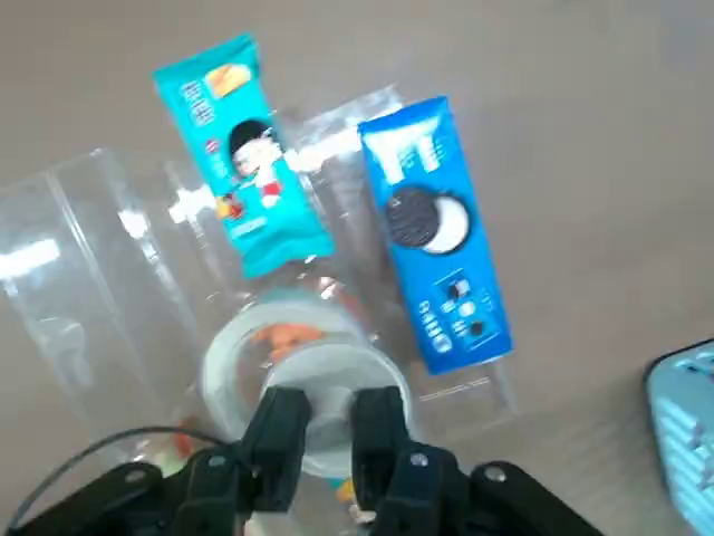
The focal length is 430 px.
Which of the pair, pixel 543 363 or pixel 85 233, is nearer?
pixel 85 233

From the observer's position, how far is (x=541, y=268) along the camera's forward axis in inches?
14.62

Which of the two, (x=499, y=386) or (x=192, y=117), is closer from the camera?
(x=192, y=117)

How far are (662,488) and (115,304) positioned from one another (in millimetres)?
529

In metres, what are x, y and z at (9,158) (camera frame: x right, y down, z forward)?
(-0.279, -0.091, 0.340)

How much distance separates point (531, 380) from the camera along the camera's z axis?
387 mm

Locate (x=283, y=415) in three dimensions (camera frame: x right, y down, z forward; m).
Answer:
(-0.023, 0.043, 0.131)

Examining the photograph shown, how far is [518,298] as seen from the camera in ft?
1.23

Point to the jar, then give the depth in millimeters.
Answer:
(225, 360), 197 millimeters

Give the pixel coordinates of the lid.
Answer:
(337, 370)

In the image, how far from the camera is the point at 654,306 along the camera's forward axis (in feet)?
1.25

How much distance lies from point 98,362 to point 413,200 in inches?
11.89

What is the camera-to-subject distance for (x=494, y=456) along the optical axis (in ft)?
1.30

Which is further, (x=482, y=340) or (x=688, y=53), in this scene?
(x=688, y=53)

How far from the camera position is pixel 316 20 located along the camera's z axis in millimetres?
333

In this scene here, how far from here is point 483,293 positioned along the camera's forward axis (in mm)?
285

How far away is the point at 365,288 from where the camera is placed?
14.48 inches

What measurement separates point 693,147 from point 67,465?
0.61 meters

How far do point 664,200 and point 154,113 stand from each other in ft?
1.41

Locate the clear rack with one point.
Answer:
(84, 274)
